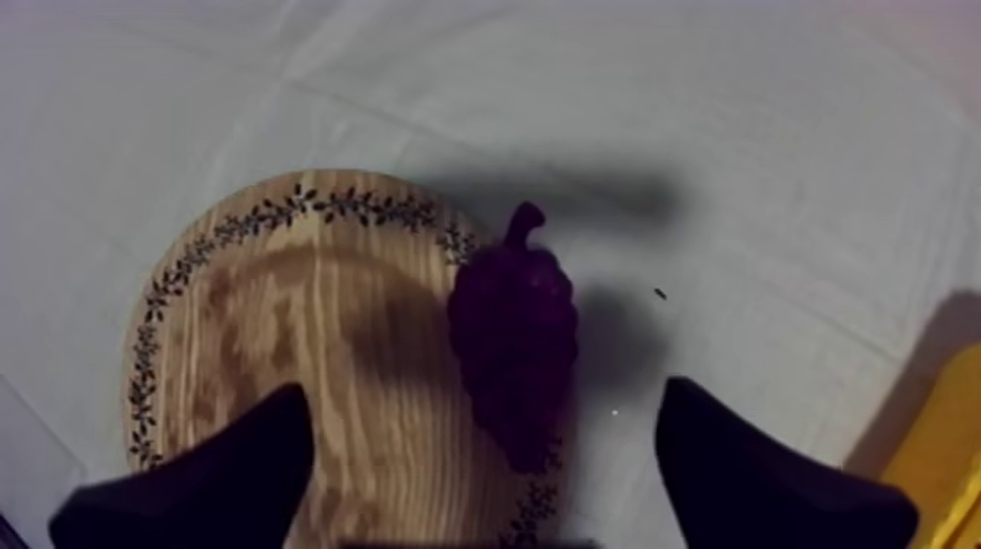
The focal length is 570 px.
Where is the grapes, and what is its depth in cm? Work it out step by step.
Pixel: (513, 329)
Opposite edges: (455, 351), (577, 329)
Apparent span = sqrt((577 - 455)^2 + (351 - 329)^2) = 124 px
Physical span: about 5.9 cm
Depth = focal length * physical span / apparent span = 570 * 5.9 / 124 = 27.1 cm
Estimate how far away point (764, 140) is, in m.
0.318
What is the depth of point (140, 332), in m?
0.329
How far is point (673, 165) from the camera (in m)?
0.321
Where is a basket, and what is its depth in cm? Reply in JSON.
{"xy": [951, 451], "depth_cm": 22.5}
